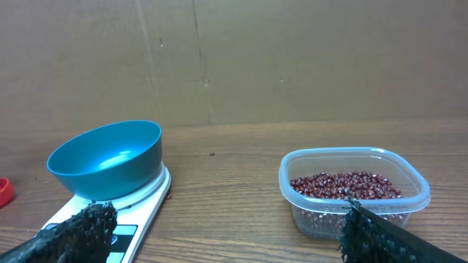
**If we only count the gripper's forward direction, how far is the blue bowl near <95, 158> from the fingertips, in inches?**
11.5 inches

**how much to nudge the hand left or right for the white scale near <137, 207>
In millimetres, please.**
Left by 141 millimetres

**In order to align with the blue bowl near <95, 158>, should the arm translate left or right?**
Left

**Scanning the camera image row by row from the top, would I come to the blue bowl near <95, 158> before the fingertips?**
Yes

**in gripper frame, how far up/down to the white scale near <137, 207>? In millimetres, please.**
Down by 176 millimetres

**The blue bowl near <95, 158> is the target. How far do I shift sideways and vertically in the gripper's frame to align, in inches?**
Left by 9.8 inches, down by 6.0 inches

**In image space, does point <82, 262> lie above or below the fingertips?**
Below

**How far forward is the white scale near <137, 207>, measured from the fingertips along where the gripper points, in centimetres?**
19.6 centimetres

